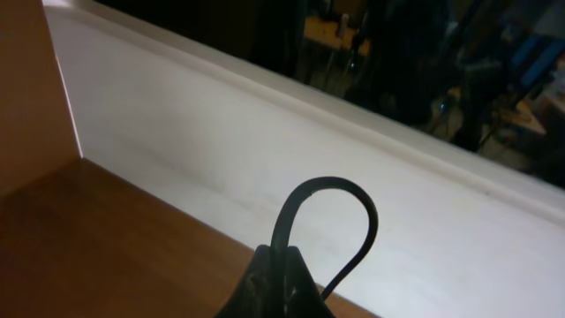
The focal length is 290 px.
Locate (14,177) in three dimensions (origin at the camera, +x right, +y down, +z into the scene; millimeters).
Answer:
(-585, 40, 619)

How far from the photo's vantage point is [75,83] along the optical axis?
621 millimetres

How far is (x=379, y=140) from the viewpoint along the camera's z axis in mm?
422

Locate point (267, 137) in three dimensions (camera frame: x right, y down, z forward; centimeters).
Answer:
(-2.6, -3.8, 49.4)

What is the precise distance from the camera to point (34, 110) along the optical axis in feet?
1.970

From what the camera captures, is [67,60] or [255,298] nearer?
[255,298]

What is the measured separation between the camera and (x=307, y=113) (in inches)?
17.56

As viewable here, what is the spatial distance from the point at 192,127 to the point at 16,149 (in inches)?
15.54

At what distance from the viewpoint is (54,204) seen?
0.624m

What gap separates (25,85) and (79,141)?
0.192 meters

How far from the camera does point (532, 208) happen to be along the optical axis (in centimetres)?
38.1

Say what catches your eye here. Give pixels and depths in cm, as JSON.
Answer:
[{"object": "white wall", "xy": [221, 151], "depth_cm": 55.4}]

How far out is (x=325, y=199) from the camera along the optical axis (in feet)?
1.675

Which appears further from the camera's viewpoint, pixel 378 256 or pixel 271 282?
pixel 378 256

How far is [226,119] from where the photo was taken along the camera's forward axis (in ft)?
1.679

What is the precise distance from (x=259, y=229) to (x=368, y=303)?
10.98 inches

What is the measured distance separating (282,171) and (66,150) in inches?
22.55

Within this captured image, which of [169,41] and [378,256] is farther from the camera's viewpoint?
[378,256]
